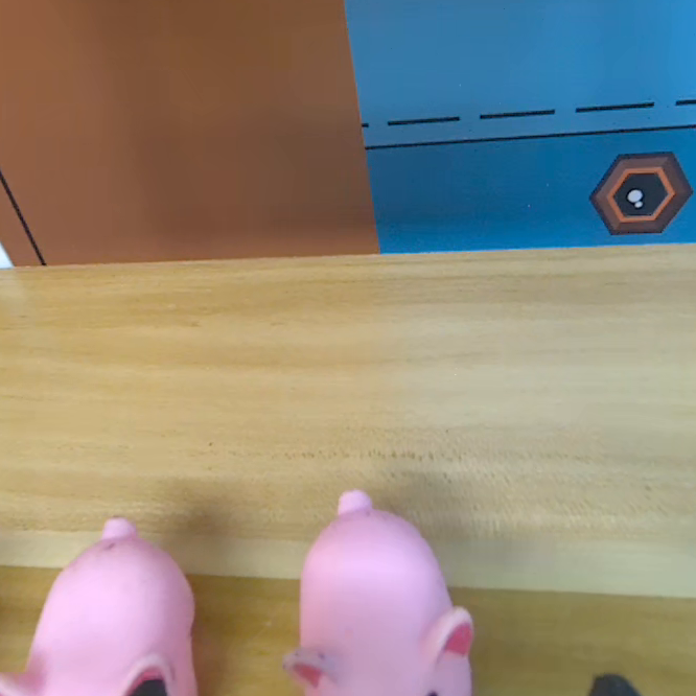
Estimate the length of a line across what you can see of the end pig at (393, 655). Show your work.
Actual size ~ 3.1 cm
Edges: (299, 635), (471, 672)
Size in pixels = sqrt((471 - 299)**2 + (672 - 635)**2) = 176 px
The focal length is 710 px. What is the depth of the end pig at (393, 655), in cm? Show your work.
Depth = focal length * actual size / size in pixels = 710 * 3.1 / 176 = 12.5 cm
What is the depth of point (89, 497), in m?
0.185
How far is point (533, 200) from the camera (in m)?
0.359
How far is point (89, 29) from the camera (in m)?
0.330
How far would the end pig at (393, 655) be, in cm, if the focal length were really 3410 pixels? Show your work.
Depth = focal length * actual size / size in pixels = 3410 * 3.1 / 176 = 60.1 cm
